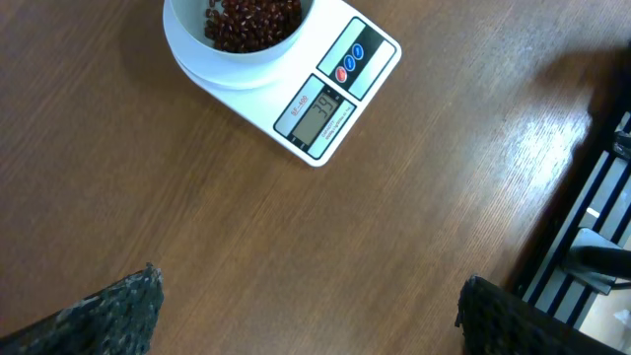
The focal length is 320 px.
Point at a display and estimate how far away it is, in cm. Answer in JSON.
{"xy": [320, 111], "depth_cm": 31.6}
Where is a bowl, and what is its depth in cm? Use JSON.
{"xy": [189, 16], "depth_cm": 27.7}
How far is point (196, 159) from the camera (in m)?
0.329
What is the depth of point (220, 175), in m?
0.328
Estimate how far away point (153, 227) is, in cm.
32.3
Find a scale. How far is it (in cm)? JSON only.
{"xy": [303, 94], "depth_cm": 31.3}
